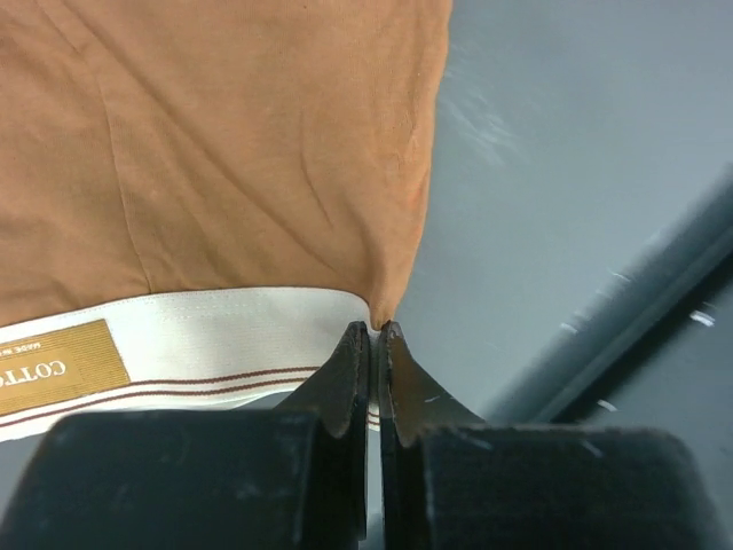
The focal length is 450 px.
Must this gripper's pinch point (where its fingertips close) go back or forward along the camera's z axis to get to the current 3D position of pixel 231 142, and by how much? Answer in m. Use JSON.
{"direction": "back", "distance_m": 0.018}

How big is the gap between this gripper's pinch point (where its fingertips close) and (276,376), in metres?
0.037

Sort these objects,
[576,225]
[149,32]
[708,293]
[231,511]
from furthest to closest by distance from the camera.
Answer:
[708,293] > [576,225] > [149,32] > [231,511]

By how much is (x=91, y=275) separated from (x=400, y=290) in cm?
9.6

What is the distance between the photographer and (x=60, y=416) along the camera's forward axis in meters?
0.143

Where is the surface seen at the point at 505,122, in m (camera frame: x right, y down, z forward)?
(0.044, -0.051, 0.148)

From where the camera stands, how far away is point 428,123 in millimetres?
140

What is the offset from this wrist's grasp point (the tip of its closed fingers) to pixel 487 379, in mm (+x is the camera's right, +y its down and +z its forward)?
(44, 22, 27)

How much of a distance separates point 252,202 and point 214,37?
4.6 centimetres

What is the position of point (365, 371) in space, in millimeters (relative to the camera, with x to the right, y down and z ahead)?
(-1, 22, 103)

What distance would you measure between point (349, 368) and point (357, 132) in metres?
0.072

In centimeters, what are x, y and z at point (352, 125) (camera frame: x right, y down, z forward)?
(-0.6, -4.5, 13.3)

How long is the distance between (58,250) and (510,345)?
156 millimetres

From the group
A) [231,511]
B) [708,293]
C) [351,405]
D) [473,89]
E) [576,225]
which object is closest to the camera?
[231,511]

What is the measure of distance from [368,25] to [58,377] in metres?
0.144

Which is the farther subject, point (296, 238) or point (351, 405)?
point (296, 238)

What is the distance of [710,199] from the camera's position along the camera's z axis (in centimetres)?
17.3

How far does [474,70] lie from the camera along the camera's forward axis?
0.142 m

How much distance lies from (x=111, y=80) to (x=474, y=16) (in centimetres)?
10.8

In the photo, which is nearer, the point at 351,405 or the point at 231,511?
the point at 231,511

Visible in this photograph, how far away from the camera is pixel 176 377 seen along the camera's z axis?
146mm

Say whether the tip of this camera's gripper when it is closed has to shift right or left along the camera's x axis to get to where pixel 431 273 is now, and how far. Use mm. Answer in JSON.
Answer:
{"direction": "right", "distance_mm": 20}

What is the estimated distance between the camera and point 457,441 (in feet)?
0.107

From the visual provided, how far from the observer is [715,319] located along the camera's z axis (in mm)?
187

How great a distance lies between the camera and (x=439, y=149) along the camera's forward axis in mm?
147

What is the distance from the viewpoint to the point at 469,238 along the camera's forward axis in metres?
0.158

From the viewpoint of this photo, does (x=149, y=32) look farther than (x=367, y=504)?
Yes
